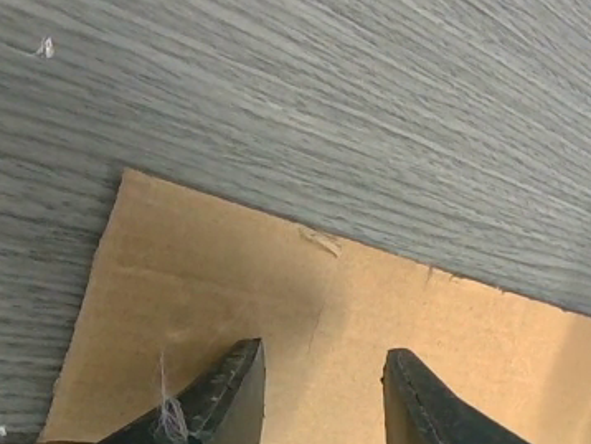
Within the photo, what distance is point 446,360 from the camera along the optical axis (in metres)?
0.193

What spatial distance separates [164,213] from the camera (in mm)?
135

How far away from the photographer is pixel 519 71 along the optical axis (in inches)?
7.49

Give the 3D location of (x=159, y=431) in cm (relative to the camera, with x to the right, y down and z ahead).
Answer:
(-1.9, 3.0, 9.0)

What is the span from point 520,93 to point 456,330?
0.074 m

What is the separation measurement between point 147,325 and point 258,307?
27mm

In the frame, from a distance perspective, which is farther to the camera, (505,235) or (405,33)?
(505,235)

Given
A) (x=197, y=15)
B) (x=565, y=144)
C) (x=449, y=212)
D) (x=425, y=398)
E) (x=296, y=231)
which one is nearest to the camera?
(x=425, y=398)

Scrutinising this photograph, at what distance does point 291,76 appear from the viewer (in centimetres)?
14.7

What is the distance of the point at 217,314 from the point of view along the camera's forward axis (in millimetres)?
146

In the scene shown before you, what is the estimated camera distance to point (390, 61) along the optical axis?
162mm

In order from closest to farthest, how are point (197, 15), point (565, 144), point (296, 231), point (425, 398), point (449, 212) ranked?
1. point (425, 398)
2. point (197, 15)
3. point (296, 231)
4. point (449, 212)
5. point (565, 144)

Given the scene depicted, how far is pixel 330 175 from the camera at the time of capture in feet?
0.518

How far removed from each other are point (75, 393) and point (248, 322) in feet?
0.135

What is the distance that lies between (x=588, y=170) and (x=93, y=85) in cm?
16.8

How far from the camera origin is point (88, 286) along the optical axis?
5.06 inches

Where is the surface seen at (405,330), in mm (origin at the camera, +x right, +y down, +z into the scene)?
(31, 31, 182)

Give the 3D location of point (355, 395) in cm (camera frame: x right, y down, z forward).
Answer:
(1.7, 4.8, 17.5)

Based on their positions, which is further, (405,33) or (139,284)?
(405,33)

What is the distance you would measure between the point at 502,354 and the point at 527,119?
2.98 inches

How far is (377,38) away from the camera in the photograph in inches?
6.25

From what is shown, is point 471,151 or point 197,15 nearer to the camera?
point 197,15

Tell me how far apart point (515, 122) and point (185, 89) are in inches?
4.18
